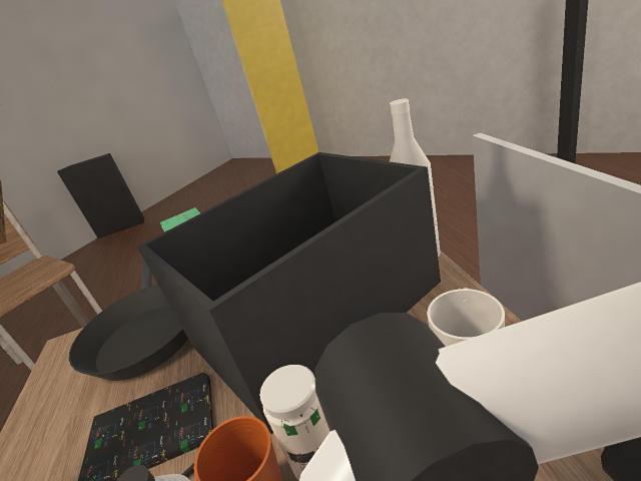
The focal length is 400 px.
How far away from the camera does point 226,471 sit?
449mm

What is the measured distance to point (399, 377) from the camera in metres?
0.236

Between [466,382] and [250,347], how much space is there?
0.972ft

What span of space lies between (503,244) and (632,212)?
368mm

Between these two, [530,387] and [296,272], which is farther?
[296,272]

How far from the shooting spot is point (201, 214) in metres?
0.657

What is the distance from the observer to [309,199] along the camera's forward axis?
793mm

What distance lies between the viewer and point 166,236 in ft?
2.057

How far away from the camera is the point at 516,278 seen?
0.958m

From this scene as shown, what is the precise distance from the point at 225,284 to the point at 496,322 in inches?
17.66

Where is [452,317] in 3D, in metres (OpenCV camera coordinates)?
(0.179, 0.104, 0.540)

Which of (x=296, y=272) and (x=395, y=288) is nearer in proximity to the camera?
(x=296, y=272)

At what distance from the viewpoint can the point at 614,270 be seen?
66.7 centimetres

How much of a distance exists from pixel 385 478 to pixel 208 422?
0.424 m

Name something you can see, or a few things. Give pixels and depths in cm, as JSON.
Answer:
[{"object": "jar", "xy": [294, 414], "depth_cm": 38.9}, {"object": "pan", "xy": [129, 336], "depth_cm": 79.0}]

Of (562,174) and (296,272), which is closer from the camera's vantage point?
(296,272)

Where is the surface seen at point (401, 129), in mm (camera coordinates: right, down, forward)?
(133, -182, 656)

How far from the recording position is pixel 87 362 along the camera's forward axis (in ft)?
2.391
